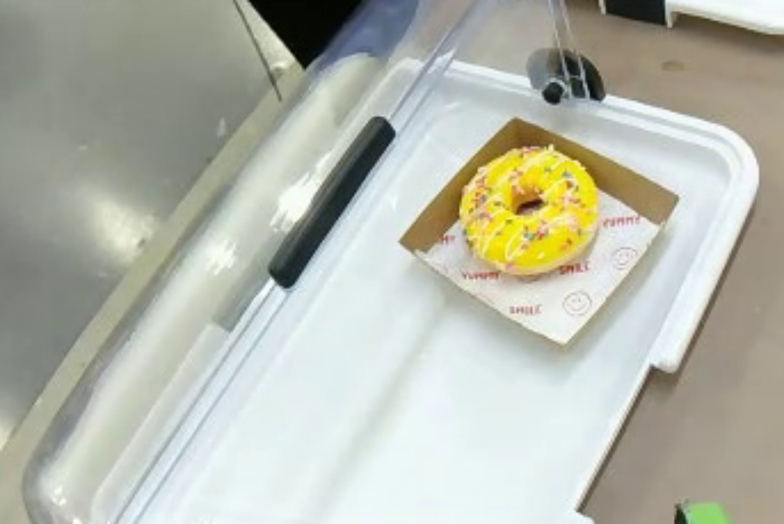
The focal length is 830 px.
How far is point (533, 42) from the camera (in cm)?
55.2
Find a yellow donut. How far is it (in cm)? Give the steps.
Pixel: (531, 207)
Endpoints: (460, 210), (597, 210)
Size in pixels = 597 - 460 = 137 px
Actual size ≈ 9.2 cm
Distance from the camera = focal length × actual size / size in pixels = 830 × 9.2 / 137 = 55.7 cm
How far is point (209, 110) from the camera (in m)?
2.17
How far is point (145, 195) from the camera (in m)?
2.08
